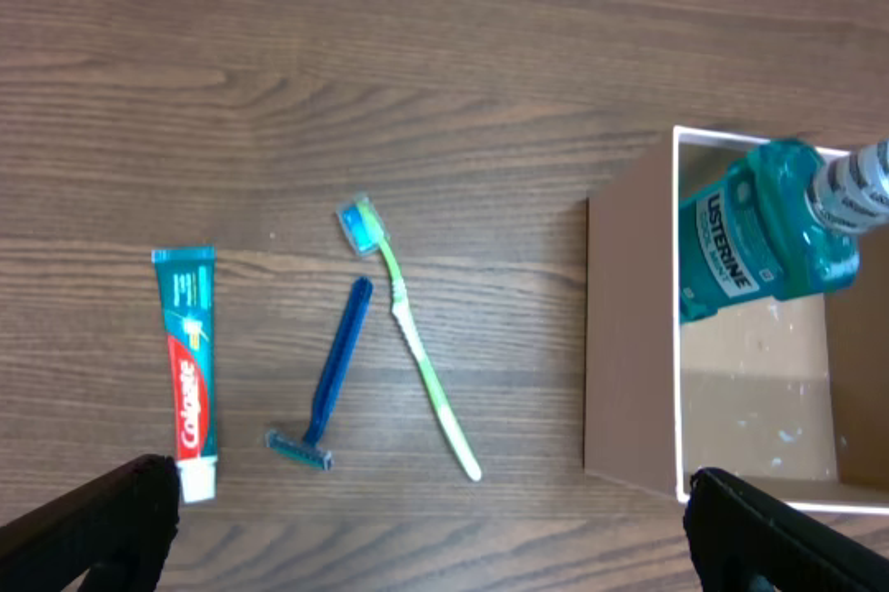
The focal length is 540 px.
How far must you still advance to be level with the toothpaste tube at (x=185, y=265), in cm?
22.1 cm

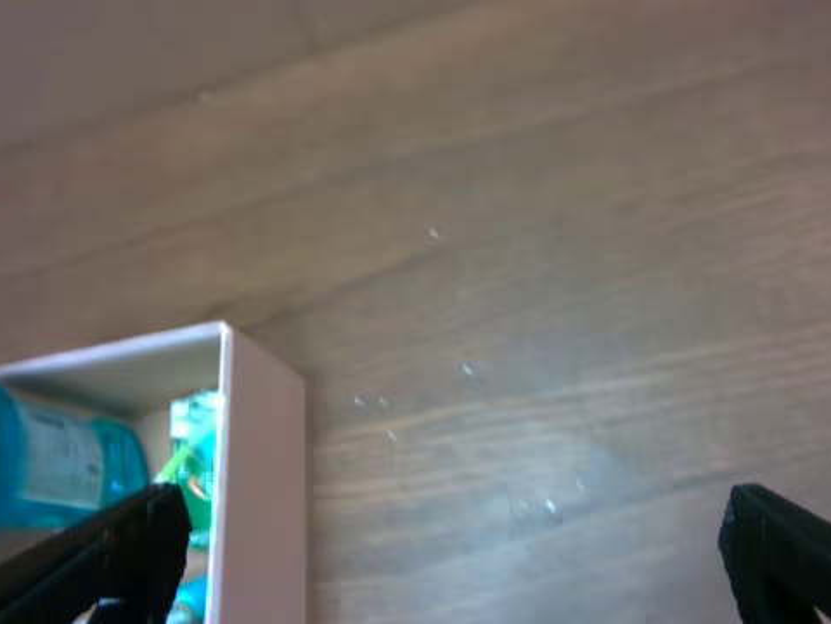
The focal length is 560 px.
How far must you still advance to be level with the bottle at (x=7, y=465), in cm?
14.9 cm

